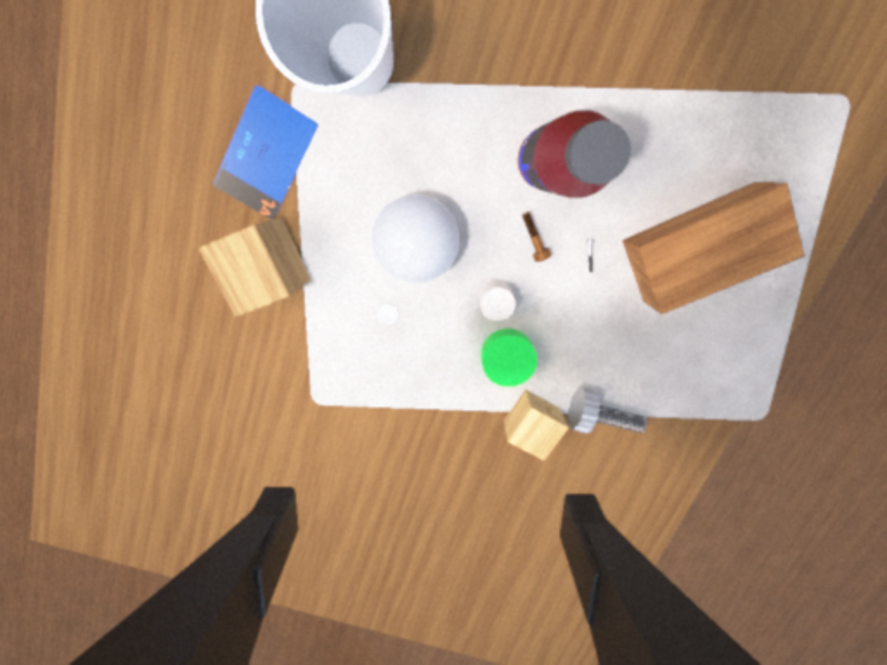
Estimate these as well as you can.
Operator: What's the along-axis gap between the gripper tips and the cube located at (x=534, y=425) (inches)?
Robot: around 10 in
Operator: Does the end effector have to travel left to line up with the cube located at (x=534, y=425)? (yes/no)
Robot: no
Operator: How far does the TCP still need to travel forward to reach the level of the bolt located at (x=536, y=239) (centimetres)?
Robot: around 27 cm
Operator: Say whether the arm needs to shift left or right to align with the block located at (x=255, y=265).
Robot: left
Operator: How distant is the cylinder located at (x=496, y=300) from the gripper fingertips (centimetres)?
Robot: around 25 cm
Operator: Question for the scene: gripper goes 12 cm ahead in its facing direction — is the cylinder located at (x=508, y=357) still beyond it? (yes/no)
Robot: yes
